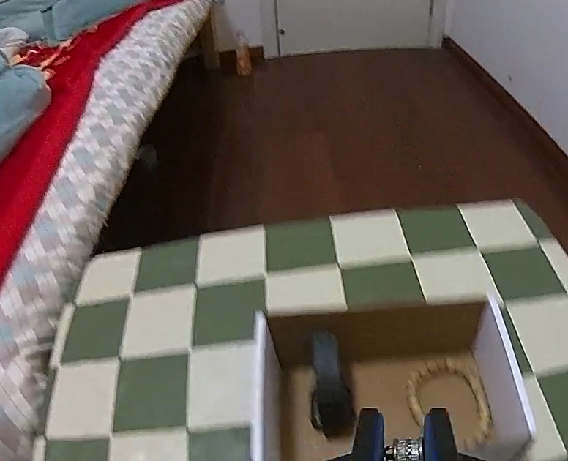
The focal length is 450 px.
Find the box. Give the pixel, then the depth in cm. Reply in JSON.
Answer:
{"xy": [511, 362], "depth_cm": 26.7}

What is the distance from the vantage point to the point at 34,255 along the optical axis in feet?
1.744

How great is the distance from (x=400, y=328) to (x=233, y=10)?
6.964 feet

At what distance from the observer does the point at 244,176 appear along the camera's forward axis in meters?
1.424

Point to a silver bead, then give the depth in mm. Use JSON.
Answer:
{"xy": [408, 454], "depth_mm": 117}

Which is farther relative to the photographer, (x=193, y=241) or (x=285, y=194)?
(x=285, y=194)

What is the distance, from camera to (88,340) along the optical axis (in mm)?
430

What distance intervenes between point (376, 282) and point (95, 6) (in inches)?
68.75

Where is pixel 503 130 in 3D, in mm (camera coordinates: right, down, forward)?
(791, -400, 1514)

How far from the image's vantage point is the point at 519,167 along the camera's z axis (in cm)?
133.1

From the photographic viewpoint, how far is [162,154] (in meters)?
1.614

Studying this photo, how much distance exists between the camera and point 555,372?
324 millimetres

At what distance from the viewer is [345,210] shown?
1232 mm

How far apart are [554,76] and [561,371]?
4.204 feet

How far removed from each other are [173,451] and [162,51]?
110.7 centimetres

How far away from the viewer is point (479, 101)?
170.9cm

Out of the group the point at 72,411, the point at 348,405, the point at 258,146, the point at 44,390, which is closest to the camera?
the point at 348,405

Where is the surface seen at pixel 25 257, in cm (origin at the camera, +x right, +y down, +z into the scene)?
(-34.5, 1.9, 52.2)

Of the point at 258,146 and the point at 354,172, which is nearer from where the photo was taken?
the point at 354,172
